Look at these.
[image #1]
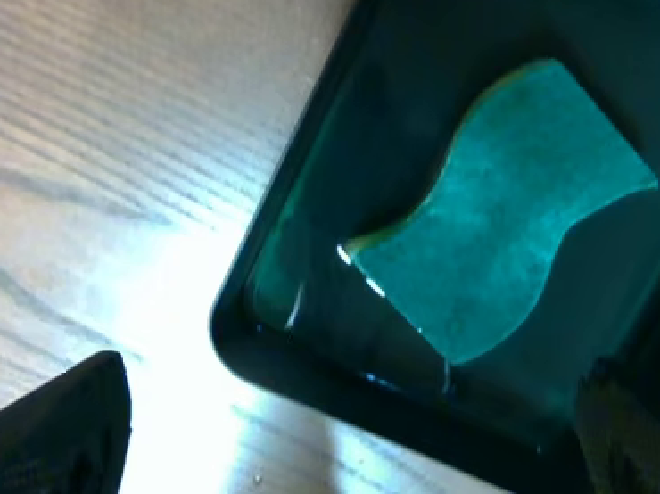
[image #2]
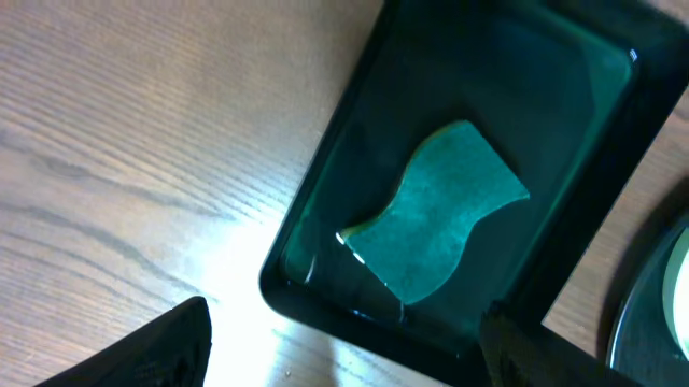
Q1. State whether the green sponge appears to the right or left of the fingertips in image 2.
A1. right

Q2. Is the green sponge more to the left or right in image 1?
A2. right

